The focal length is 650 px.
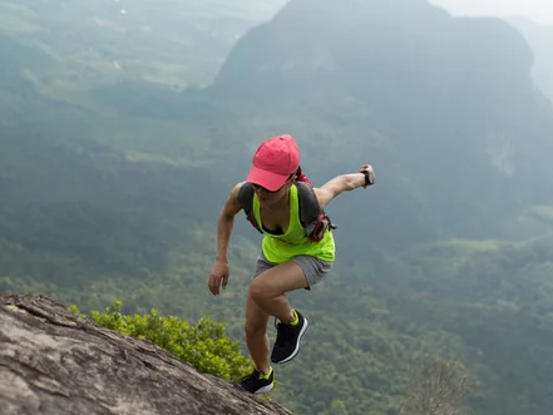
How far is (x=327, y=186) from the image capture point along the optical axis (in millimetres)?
6787

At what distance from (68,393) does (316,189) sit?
10.1 ft

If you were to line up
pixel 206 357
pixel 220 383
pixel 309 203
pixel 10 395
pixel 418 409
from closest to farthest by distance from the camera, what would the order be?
pixel 10 395, pixel 309 203, pixel 220 383, pixel 206 357, pixel 418 409

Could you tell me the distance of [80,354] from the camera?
566 cm

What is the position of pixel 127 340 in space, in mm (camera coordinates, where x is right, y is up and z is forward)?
(-1614, -1438, 6950)

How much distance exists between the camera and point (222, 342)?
12330mm

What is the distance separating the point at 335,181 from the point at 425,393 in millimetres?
37903

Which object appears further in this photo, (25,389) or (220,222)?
(220,222)

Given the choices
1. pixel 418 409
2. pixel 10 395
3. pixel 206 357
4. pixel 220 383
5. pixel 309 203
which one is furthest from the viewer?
pixel 418 409

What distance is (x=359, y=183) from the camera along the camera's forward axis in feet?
23.3

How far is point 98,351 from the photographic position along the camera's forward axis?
5854 mm

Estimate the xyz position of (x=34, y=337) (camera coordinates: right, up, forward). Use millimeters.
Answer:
(-2068, -1114, 5471)

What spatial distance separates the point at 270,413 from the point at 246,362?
5006 millimetres

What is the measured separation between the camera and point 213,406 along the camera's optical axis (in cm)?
627

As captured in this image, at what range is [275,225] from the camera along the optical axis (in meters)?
6.57

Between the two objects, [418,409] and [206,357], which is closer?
[206,357]

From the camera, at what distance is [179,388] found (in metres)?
6.20

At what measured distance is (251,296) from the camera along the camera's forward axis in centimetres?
677

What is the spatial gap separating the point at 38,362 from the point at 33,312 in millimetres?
1104

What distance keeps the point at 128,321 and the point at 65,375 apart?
755cm

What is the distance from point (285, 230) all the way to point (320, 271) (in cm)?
66

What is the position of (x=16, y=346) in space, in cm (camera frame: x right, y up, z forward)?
(-210, -113, 518)

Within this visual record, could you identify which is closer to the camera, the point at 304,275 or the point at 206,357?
the point at 304,275
